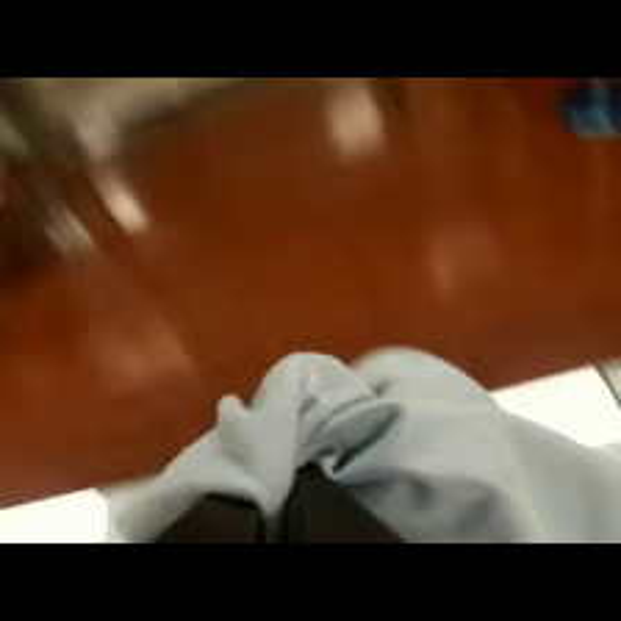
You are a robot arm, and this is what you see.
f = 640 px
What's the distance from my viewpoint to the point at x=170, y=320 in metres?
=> The distance between the camera and the point at x=170, y=320 comes out to 0.703 m.
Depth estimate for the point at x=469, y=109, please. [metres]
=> The camera sees the point at x=469, y=109 at a depth of 0.641 m.
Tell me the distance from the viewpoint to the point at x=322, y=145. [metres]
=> In this image, the depth of the point at x=322, y=145 is roughly 0.670 m.
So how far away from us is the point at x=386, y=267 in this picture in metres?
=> The z-distance from the camera to the point at x=386, y=267 is 0.660 m.
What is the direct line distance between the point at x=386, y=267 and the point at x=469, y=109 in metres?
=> distance from the point at x=386, y=267 to the point at x=469, y=109 is roughly 0.177 m
